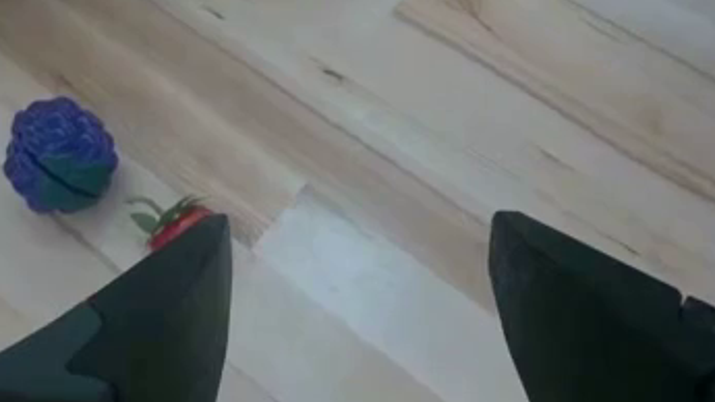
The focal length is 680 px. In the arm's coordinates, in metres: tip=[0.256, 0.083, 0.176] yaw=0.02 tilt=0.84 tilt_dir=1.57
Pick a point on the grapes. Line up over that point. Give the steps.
Grapes: at (61, 152)
Going straight down, the gripper lands at: (315, 383)
Error right in the picture ≈ -0.112 m
Error up in the picture ≈ 0.089 m
Picture right, in the arm's axes = (cos(yaw), sin(yaw)) = (cos(0.02), sin(0.02)) = (1.000, 0.020)
Picture up, in the arm's axes = (-sin(yaw), cos(yaw)) = (-0.020, 1.000)
Move = error right × picture right + error up × picture up = -0.112 × (1.000, 0.020) + 0.089 × (-0.020, 1.000) = (-0.114, 0.087) m
Target = tip + move = (0.256, 0.083) + (-0.114, 0.087) = (0.142, 0.170) m
Distance to move = √((-0.114)² + 0.087²) = 0.143 m
Lined up before the move (within 0.02 m)? 0.143 ≥ 0.02, so no
